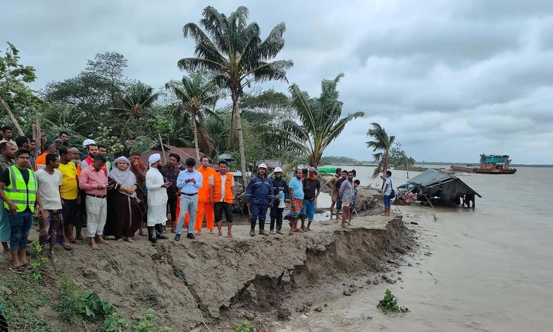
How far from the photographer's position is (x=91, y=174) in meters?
5.10

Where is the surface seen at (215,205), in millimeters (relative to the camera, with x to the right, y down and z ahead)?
(-1290, 830, 6891)

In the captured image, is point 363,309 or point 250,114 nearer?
point 363,309

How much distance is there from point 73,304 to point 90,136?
1452 centimetres

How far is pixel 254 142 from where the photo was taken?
23953 mm

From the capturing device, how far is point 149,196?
19.3 feet

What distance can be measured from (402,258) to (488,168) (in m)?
72.4

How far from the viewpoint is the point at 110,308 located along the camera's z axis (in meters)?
4.30

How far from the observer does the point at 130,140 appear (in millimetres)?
22281

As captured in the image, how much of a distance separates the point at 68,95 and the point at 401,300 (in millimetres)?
26303

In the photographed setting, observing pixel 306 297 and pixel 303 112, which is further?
pixel 303 112

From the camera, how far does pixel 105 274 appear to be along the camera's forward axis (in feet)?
16.0

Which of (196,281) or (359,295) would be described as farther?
(359,295)

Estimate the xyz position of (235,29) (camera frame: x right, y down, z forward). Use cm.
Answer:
(-174, -584, 1381)

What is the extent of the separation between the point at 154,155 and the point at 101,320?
2.78 metres

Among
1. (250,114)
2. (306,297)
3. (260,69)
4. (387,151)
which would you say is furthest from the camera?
(250,114)

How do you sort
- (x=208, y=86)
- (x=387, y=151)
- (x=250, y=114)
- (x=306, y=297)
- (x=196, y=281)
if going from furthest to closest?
(x=250, y=114), (x=387, y=151), (x=208, y=86), (x=306, y=297), (x=196, y=281)

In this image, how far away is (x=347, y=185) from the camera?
9109 millimetres

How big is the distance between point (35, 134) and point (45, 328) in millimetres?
4803

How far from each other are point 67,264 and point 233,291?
2648mm

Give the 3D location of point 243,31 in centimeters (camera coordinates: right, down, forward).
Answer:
(-142, -580, 1394)

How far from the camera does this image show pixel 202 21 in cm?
1404

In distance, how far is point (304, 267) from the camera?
7.23 m
